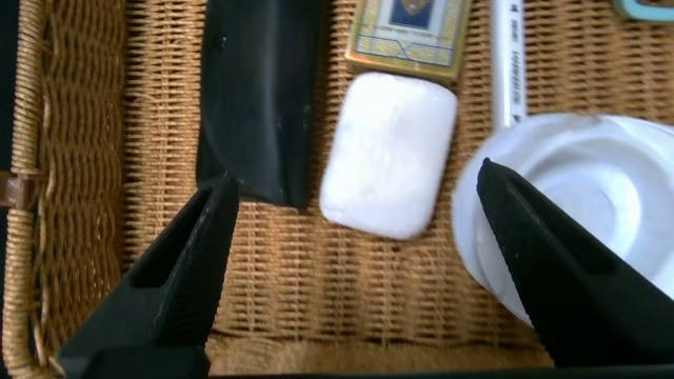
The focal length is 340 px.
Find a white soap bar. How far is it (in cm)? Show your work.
Position in the image: (382, 179)
Endpoints: (368, 232), (409, 78)
Apparent span = √((409 - 368)² + (232 - 78)²) = 159 px
True span ≈ 8.7 cm
Depth = focal length · true span / apparent span = 340 · 8.7 / 159 = 18.6 cm
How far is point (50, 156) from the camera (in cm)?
17.2
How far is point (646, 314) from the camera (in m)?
0.07
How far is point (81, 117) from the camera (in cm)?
19.1
